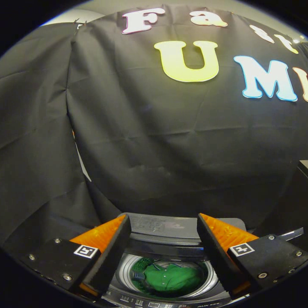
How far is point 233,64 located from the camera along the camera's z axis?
0.497 m

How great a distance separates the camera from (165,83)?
58.4 centimetres

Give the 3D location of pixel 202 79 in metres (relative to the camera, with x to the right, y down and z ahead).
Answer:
(0.227, -0.417, 0.564)

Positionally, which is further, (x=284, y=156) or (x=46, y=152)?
(x=284, y=156)

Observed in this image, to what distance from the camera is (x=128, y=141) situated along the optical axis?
0.643 metres

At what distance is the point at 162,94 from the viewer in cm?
59.8

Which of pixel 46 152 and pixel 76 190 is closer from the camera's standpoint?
pixel 46 152

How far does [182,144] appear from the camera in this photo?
64.7 centimetres

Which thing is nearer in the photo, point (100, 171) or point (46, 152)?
point (46, 152)

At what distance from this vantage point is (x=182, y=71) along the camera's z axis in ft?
1.840

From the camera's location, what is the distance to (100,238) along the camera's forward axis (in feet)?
0.300

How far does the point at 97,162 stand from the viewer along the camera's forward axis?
0.643m

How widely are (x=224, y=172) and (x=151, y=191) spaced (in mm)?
401

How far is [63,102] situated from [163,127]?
0.515m

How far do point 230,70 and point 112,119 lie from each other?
2.171 feet

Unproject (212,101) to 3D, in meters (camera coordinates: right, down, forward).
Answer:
(0.276, -0.291, 0.589)

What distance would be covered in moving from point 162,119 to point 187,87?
0.716 ft
